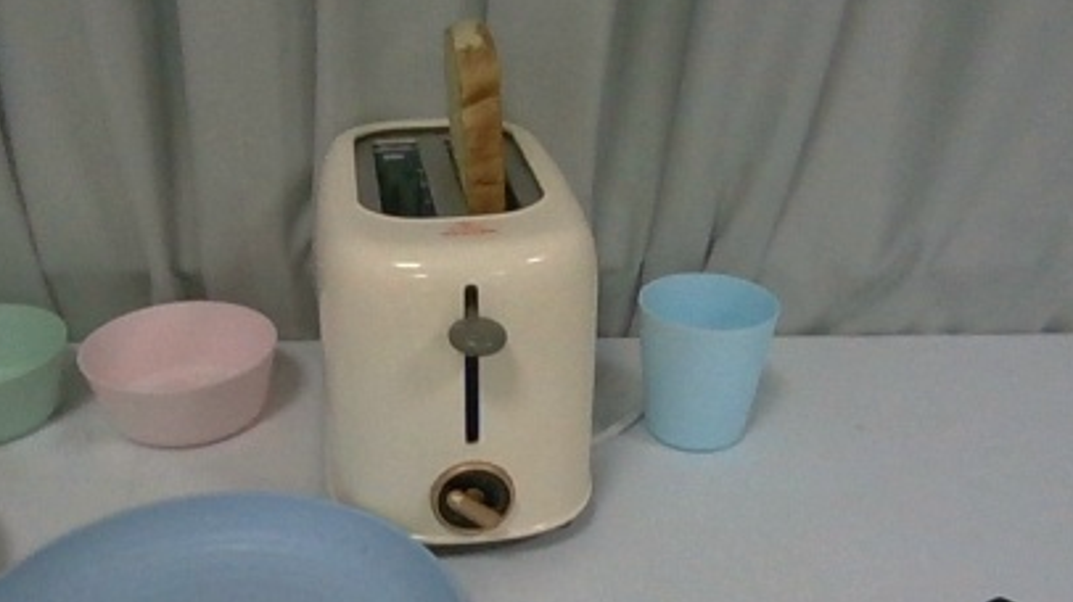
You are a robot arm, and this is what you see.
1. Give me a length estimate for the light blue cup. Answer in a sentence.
Taking its longest dimension, the light blue cup measures about 103 mm.
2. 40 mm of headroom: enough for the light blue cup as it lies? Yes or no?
No
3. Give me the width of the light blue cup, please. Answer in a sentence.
The real-world width of the light blue cup is close to 65 mm.
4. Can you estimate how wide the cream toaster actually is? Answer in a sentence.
From the image, the width of the cream toaster is estimated at 125 mm.
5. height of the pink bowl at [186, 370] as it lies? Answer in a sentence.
The pink bowl at [186, 370] rises 44 mm from the table.
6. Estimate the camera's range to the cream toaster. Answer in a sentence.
The cream toaster is at a depth of 445 mm.
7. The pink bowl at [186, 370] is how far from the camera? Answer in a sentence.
The distance between the lens and the pink bowl at [186, 370] is 679 mm.
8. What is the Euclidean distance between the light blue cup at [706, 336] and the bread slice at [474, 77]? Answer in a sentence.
The Euclidean distance from the light blue cup at [706, 336] to the bread slice at [474, 77] measures 183 mm.
